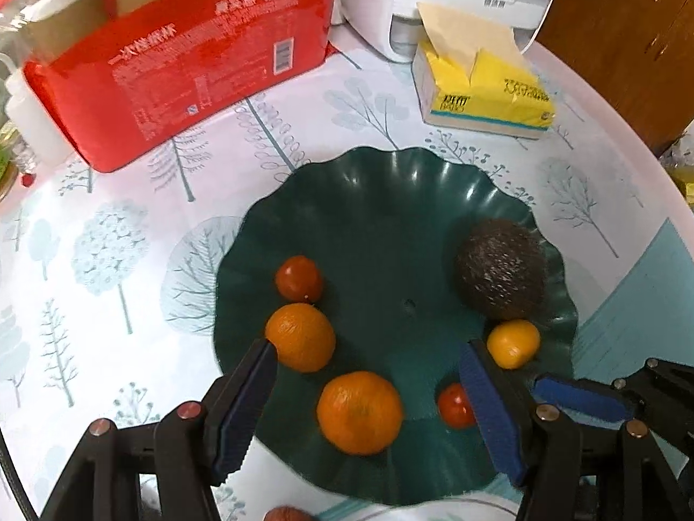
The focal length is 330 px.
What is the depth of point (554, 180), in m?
0.285
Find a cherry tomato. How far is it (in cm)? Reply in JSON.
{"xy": [454, 407], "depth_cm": 17.0}
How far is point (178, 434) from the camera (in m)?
0.064
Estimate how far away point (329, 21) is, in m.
0.275
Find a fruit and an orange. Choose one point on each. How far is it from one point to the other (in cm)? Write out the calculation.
Fruit: pixel (302, 334), depth ≈ 16.5 cm
Orange: pixel (359, 409), depth ≈ 15.1 cm
Difference in the image plane ≈ 4.6 cm
Depth difference = 16.5 − 15.1 = 1.4 cm
Straight-line distance = √(difference in the image plane² + depth difference²) = √(4.6² + 1.4²) = 4.8 cm
